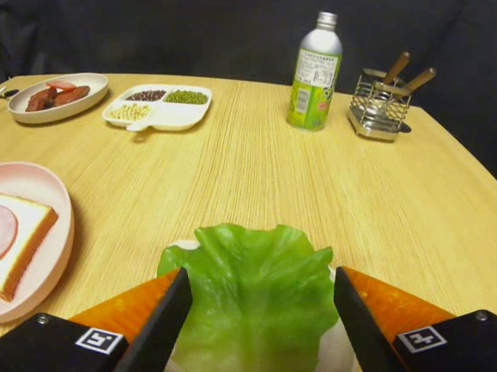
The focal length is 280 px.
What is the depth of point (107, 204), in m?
0.249
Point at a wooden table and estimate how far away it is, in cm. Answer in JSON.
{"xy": [257, 184], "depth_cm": 30.7}
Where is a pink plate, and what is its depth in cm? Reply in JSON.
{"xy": [43, 184], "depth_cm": 22.7}
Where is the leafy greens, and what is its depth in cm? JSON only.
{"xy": [257, 304], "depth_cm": 15.8}
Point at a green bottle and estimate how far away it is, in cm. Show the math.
Pixel: (315, 73)
Edge pixels: (295, 66), (338, 75)
Size in the image = sqrt((338 - 295)^2 + (75 - 66)^2) = 44 px
Real size ≈ 6.2 cm
Distance from the camera = focal length * real size / size in the image = 280 * 6.2 / 44 = 39.5 cm
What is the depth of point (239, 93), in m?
0.571
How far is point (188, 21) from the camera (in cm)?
61.3
